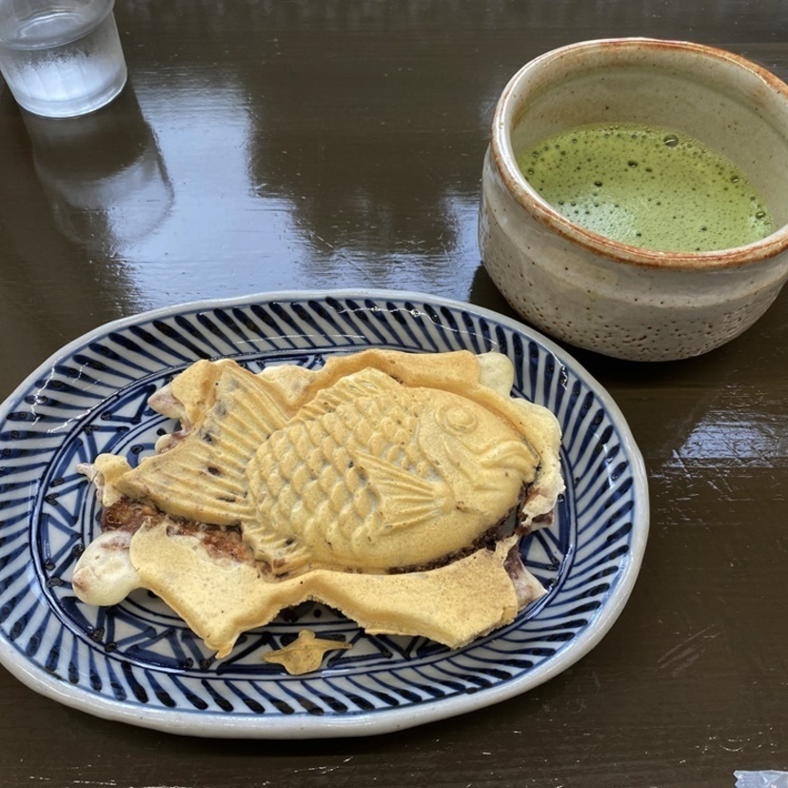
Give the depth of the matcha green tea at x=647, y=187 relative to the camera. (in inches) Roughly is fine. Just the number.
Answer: 18
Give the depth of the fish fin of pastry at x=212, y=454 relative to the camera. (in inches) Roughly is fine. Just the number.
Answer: 16
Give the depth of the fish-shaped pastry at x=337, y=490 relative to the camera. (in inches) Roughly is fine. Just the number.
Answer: 15
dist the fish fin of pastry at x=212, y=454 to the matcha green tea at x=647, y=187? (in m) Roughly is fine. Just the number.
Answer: 0.20
